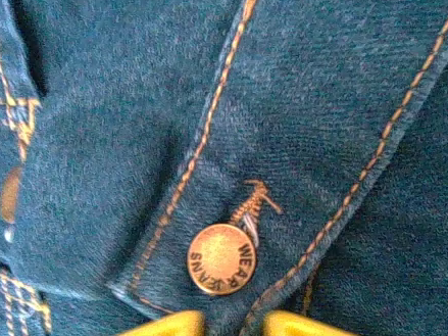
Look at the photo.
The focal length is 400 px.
Query: Is the brass button @ <223, 259>'s width under 4 centimetres? True or false?
Result: True
